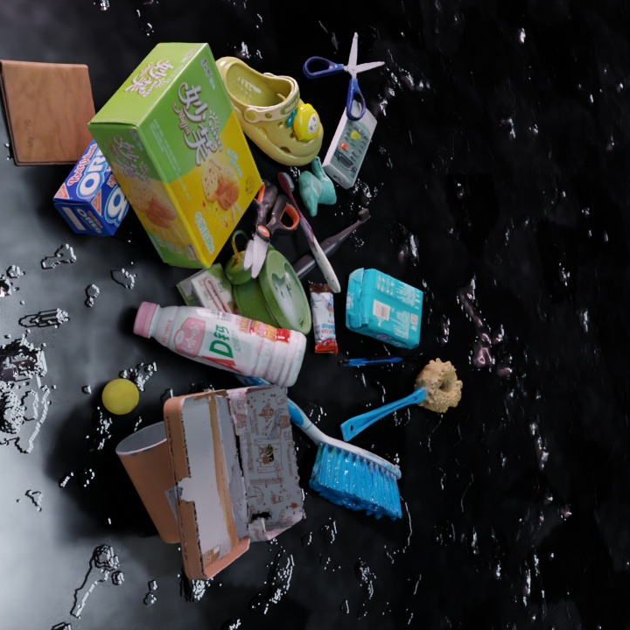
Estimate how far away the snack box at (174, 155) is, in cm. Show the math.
Opposite edges: (139, 64), (231, 234)
Real size parallel to the image plane ≈ 22.2 cm
Size in the image = sqrt((231 - 139)^2 + (234 - 64)^2) = 193 px
Focal length ≈ 800 px
Depth = focal length * real size / size in the image = 800 * 22.2 / 193 = 92.0 cm
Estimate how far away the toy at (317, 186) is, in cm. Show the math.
Opposite edges: (310, 163), (334, 204)
Real size parallel to the image plane ≈ 6.8 cm
Size in the image = sqrt((334 - 310)^2 + (204 - 163)^2) = 48 px
Depth = focal length * real size / size in the image = 800 * 6.8 / 48 = 113.3 cm
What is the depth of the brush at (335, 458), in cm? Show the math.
Opposite edges: (290, 399), (400, 517)
Real size parallel to the image plane ≈ 21.7 cm
Size in the image = sqrt((400 - 290)^2 + (517 - 399)^2) = 161 px
Depth = focal length * real size / size in the image = 800 * 21.7 / 161 = 107.8 cm
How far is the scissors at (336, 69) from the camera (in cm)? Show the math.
Opposite edges: (306, 60), (362, 117)
Real size parallel to the image plane ≈ 12.1 cm
Size in the image = sqrt((362 - 306)^2 + (117 - 60)^2) = 80 px
Depth = focal length * real size / size in the image = 800 * 12.1 / 80 = 121.0 cm
